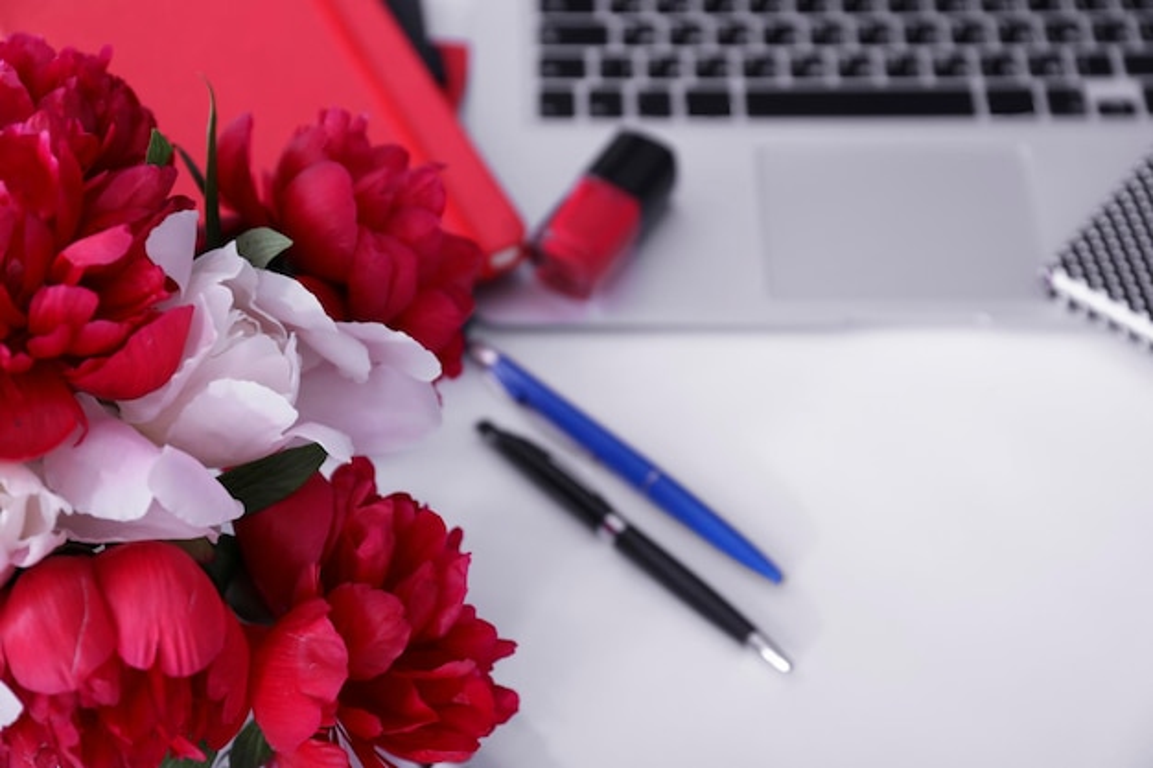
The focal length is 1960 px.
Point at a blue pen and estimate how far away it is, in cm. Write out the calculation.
Position in the image: (623, 459)
Edge pixels: (468, 345), (781, 577)
Apparent span = √((781 − 468)² + (577 − 345)²) = 390 px
True span ≈ 13.5 cm
Depth = focal length × true span ÷ apparent span = 1960 × 13.5 ÷ 390 = 67.8 cm
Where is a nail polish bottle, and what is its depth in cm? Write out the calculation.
Position in the image: (603, 214)
Edge pixels: (547, 284), (660, 144)
Apparent span = √((660 − 547)² + (284 − 144)²) = 180 px
True span ≈ 6.5 cm
Depth = focal length × true span ÷ apparent span = 1960 × 6.5 ÷ 180 = 70.8 cm
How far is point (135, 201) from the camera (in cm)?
48.5
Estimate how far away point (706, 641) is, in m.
0.65
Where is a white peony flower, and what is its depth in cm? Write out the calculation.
Position in the image: (280, 367)
Edge pixels: (188, 337), (439, 422)
Apparent span = √((439 − 188)² + (422 − 337)²) = 265 px
True span ≈ 6.6 cm
Depth = focal length × true span ÷ apparent span = 1960 × 6.6 ÷ 265 = 48.8 cm
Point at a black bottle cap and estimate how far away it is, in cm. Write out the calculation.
Position in the image: (638, 170)
Edge pixels: (608, 144), (667, 194)
Apparent span = √((667 − 608)² + (194 − 144)²) = 77 px
True span ≈ 2.8 cm
Depth = focal length × true span ÷ apparent span = 1960 × 2.8 ÷ 77 = 71.3 cm
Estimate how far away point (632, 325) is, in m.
0.71
